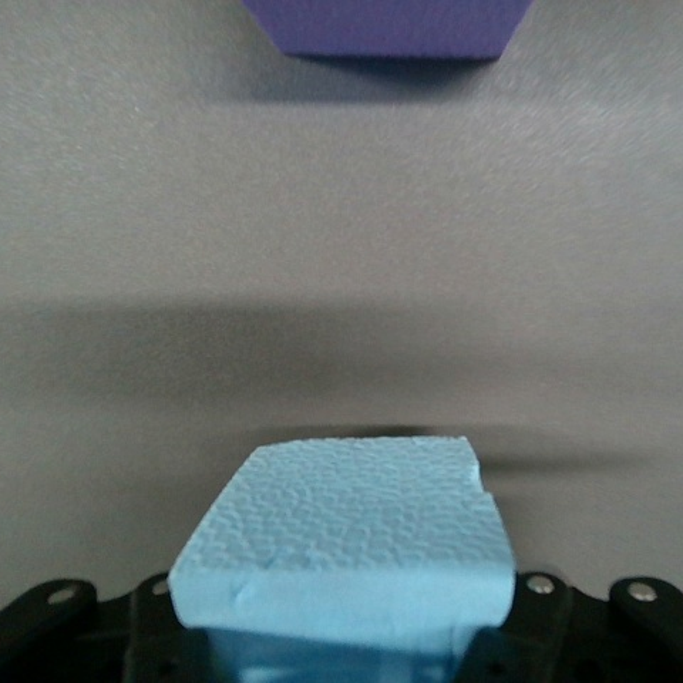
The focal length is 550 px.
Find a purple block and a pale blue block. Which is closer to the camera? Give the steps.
Purple block: at (436, 29), depth ≈ 12.8 cm
Pale blue block: at (337, 541), depth ≈ 10.0 cm
Compare the depths: 10.0 < 12.8
Answer: pale blue block
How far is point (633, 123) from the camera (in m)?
0.151
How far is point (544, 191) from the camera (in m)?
0.156
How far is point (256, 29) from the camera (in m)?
0.149
